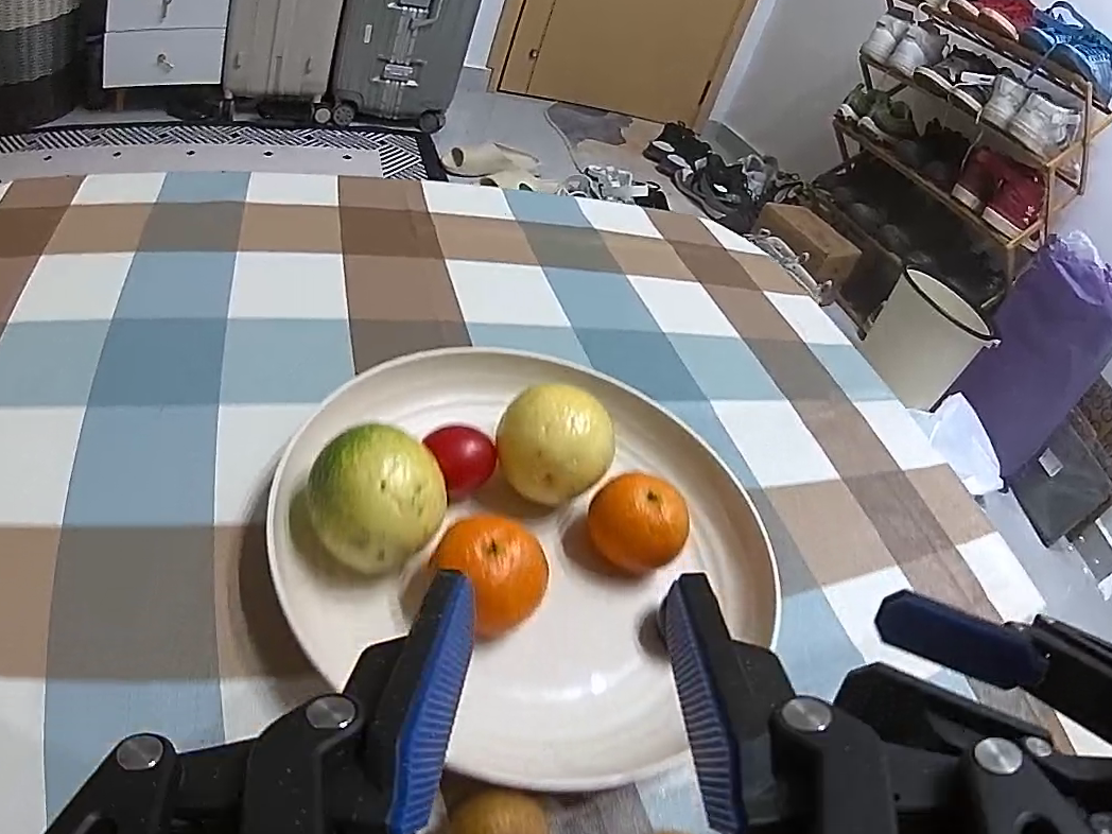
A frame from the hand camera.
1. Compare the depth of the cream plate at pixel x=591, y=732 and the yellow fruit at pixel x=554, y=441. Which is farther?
That would be the yellow fruit.
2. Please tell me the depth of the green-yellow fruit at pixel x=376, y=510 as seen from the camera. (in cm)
I'd say 19.9 cm.
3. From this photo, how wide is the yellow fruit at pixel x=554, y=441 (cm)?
Something like 5.0 cm.
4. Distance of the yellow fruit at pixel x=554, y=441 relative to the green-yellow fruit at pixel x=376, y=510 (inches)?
About 2.9 in.
